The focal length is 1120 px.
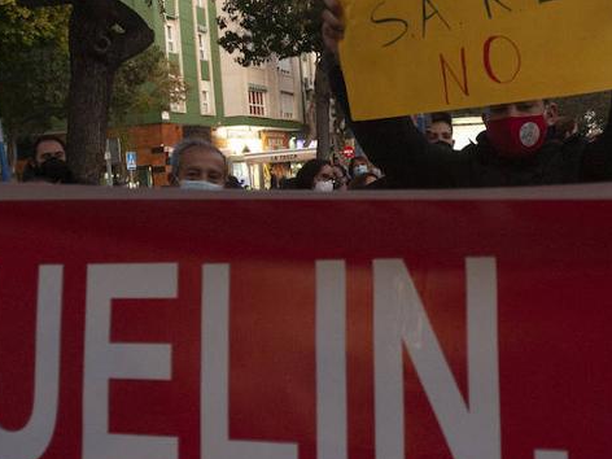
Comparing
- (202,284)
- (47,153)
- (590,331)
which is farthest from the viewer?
(47,153)

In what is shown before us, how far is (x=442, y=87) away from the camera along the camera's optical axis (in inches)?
96.9

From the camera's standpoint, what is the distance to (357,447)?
5.67 ft

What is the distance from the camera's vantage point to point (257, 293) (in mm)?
1841

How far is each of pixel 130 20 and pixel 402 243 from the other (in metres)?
6.28

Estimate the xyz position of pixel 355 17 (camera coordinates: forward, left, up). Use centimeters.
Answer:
(257, -11, 49)

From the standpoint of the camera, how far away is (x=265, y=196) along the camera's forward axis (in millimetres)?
1827

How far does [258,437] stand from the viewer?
1793 millimetres

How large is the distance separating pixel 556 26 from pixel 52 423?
1.25 m

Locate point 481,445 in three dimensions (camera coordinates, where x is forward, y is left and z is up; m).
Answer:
(1.64, -0.26, -0.31)

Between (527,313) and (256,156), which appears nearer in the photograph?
(527,313)

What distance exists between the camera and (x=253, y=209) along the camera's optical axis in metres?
1.86

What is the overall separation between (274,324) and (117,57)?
630cm

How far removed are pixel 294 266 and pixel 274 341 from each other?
0.40 feet

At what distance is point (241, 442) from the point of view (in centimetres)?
180

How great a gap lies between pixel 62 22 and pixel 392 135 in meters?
24.5

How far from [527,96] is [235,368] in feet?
2.97

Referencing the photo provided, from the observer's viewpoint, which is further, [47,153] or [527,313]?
[47,153]

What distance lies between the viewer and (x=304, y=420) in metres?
1.77

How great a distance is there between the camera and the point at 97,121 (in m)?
8.01

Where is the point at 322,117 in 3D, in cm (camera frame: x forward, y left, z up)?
(2454, -36, 245)

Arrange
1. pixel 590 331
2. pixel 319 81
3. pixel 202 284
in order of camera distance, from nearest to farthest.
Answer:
pixel 590 331 → pixel 202 284 → pixel 319 81

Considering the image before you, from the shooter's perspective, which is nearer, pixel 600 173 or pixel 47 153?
pixel 600 173
